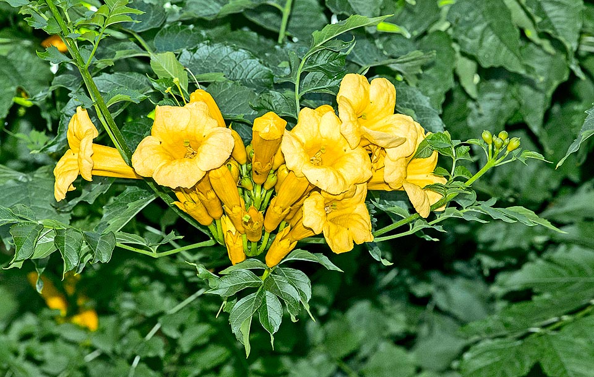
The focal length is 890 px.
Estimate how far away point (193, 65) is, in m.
0.53
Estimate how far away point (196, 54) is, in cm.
52.6
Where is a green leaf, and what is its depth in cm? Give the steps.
Pixel: (228, 64)
Edges: (182, 52), (271, 75)
Apparent span = √((271 − 182)² + (75 − 52)²) = 92 px
Actual span ≈ 5.4 cm
Distance from the camera = focal length × actual span ÷ apparent span = 890 × 5.4 ÷ 92 = 52.2 cm
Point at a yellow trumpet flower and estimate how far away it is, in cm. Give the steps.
Pixel: (86, 157)
Edges: (64, 198), (86, 110)
Apparent span = √((86 − 64)² + (198 − 110)²) = 91 px
Actual span ≈ 4.6 cm
Distance from the camera = focal length × actual span ÷ apparent span = 890 × 4.6 ÷ 91 = 45.0 cm
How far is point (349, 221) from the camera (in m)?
0.45
